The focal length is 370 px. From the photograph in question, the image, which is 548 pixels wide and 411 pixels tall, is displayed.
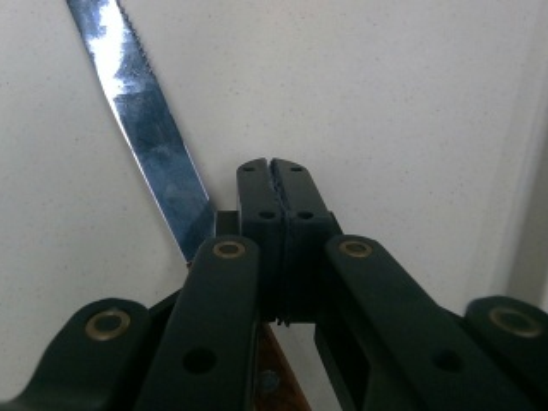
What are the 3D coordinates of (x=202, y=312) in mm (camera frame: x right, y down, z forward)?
(-11, 16, 56)

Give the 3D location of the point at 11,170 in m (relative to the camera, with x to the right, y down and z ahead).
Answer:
(-0.074, -0.010, 0.098)

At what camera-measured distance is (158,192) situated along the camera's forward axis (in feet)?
0.344

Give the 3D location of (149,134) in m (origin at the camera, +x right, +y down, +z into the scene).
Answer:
(-0.036, -0.021, 0.106)

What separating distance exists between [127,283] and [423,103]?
0.106 m

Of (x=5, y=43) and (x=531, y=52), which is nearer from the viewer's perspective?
(x=5, y=43)

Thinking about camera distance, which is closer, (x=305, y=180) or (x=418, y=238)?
(x=305, y=180)

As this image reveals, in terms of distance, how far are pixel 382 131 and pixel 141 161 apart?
0.243 ft

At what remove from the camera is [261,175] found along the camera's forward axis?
9.7cm

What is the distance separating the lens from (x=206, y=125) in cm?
10.9

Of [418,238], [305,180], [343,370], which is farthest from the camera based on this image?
[418,238]

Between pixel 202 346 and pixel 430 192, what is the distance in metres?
0.094

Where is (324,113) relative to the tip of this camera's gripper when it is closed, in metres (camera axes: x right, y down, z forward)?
(0.015, -0.030, 0.004)

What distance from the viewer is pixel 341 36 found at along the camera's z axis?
0.119 m

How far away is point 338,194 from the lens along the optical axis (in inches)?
4.52

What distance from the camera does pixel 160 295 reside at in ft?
0.340

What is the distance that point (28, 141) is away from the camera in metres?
0.100

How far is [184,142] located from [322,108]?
0.044 meters

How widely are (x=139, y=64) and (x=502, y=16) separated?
119 mm

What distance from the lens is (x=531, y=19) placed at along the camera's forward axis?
130mm

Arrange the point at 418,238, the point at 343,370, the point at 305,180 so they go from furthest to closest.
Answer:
the point at 418,238 > the point at 305,180 > the point at 343,370

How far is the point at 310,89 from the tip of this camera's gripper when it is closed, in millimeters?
39

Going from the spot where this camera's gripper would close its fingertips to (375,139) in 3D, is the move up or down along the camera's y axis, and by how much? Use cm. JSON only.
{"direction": "up", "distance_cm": 2.2}

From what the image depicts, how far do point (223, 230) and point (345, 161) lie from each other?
0.159 feet

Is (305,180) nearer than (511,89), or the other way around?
(305,180)

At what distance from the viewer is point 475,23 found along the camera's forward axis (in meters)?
0.127

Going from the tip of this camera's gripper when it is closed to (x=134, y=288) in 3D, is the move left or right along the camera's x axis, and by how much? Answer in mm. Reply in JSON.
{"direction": "left", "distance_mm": 40}
